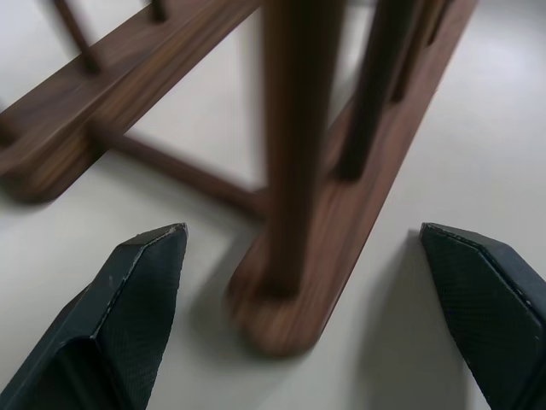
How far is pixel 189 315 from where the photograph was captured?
9.1 centimetres

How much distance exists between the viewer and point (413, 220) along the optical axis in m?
0.109

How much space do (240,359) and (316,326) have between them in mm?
21

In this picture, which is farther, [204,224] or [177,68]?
[177,68]

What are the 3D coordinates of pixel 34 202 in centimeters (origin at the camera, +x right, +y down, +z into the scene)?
(-8.1, -0.2, 11.4)

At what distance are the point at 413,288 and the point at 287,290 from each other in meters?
0.039

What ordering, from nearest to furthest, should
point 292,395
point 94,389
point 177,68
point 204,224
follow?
point 94,389
point 292,395
point 204,224
point 177,68

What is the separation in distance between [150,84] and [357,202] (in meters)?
0.099

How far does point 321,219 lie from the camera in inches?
3.72

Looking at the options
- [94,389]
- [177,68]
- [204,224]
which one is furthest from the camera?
[177,68]

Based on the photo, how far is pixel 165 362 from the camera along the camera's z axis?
0.275 feet

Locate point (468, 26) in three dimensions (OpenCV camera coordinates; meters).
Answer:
(0.099, -0.092, 0.170)

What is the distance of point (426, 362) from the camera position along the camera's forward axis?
85 millimetres

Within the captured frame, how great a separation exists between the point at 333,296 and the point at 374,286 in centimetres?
1.8

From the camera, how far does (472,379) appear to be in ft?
0.273

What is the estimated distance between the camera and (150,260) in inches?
2.96

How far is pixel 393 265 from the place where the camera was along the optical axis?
0.101m

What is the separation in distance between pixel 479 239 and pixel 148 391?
82 mm

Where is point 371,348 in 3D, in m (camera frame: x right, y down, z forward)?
(0.025, 0.037, 0.087)

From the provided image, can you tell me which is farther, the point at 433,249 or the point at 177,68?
the point at 177,68

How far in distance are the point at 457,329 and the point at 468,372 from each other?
1.3cm

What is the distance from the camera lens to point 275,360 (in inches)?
3.32

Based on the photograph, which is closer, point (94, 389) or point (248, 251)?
point (94, 389)
